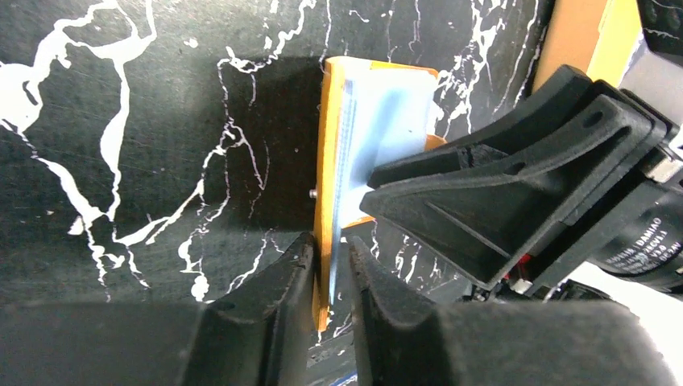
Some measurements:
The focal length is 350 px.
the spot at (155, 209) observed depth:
6in
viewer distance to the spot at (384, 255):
11in
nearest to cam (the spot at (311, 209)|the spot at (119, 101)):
the spot at (119, 101)
